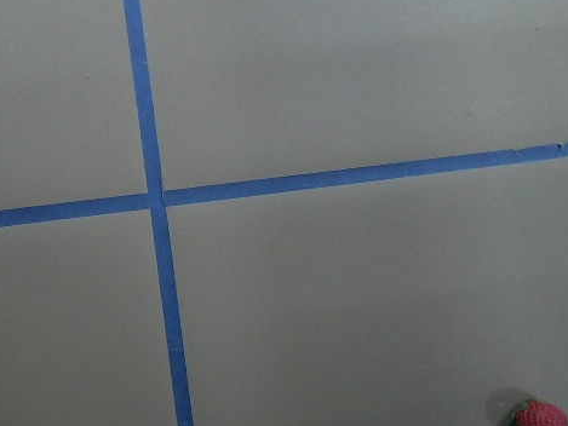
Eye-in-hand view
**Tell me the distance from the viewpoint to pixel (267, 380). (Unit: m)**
0.356 metres

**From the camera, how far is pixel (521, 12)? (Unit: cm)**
38.3 centimetres

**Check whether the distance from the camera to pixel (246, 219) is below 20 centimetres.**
no

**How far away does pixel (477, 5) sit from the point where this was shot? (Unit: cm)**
37.8 centimetres

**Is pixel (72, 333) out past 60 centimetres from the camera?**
no

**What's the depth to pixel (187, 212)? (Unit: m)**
0.348 metres

